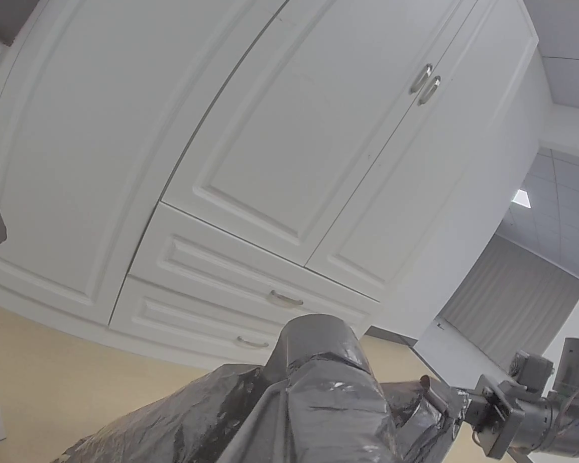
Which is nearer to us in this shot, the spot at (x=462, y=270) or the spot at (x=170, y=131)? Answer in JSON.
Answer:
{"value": "spot at (x=170, y=131)"}
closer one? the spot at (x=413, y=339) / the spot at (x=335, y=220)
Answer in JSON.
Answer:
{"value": "spot at (x=335, y=220)"}
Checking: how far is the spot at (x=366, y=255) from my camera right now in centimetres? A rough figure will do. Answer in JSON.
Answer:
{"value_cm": 77}
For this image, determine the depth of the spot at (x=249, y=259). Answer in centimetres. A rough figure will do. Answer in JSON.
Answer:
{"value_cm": 62}
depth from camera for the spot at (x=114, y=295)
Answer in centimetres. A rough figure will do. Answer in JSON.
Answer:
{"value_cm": 53}
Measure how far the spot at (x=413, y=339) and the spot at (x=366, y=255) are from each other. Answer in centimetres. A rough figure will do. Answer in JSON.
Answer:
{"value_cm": 182}
